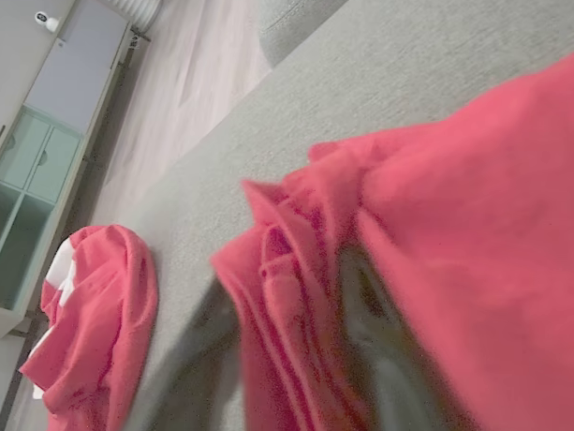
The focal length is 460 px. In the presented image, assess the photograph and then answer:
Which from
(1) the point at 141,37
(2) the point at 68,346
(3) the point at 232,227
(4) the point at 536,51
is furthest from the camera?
(1) the point at 141,37

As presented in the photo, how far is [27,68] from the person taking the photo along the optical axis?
2.736 m

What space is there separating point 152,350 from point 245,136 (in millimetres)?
163

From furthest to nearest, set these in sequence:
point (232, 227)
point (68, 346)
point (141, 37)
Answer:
point (141, 37) → point (68, 346) → point (232, 227)

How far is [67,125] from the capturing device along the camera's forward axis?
2.367 metres

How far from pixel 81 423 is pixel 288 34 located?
42.1 cm

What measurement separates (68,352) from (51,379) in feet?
0.070

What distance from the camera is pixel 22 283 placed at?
2.011 m

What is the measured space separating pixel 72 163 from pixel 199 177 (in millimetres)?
2185

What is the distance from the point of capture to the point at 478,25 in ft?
0.615

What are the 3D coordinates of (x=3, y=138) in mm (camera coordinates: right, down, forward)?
(-1308, -356, 2129)

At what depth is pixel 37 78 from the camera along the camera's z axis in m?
2.347

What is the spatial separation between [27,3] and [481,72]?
3.482 metres

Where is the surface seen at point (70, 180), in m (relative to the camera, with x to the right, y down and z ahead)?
(-1.059, -0.172, 2.268)

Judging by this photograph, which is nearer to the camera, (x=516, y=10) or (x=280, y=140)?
(x=516, y=10)

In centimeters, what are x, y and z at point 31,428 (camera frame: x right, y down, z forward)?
(-95.5, 79.7, 169.5)

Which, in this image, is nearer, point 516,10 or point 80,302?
point 516,10

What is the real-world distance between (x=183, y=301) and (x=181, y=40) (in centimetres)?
229.8

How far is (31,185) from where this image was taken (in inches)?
84.06

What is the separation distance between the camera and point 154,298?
330 mm

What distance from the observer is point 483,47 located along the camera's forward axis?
18.0cm

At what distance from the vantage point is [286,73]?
0.343m
